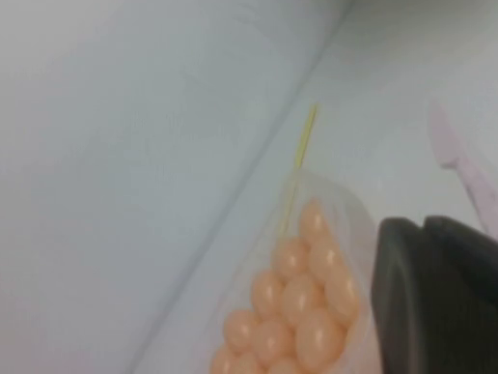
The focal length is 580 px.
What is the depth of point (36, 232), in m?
0.669
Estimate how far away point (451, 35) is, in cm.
47.1
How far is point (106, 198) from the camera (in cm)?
68.0
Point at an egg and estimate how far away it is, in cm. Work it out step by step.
Location: (242, 321)
Endpoints: (230, 348), (246, 310)
Apparent size = √((246 − 230)² + (348 − 310)²) = 41 px
Real size ≈ 3.8 cm
Distance from the camera = focal length × real size ÷ apparent size = 580 × 3.8 ÷ 41 = 53.8 cm
